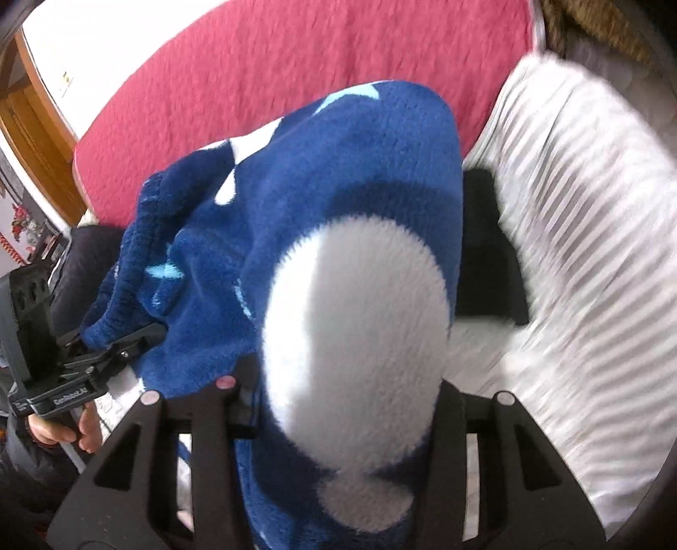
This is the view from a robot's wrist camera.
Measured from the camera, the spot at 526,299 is 259 millimetres away.
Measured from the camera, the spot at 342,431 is 62 millimetres away.
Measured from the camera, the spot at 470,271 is 302 millimetres away.
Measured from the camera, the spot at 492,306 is 277 millimetres away.
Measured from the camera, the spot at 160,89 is 399 millimetres away.
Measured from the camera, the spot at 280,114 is 436 millimetres away.
